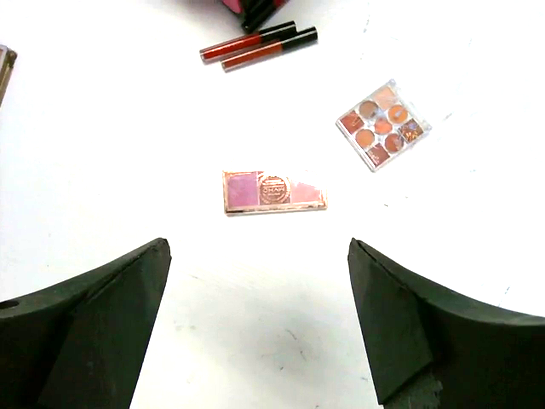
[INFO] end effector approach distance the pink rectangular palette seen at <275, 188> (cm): 15.2
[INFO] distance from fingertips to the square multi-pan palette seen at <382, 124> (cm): 24.5
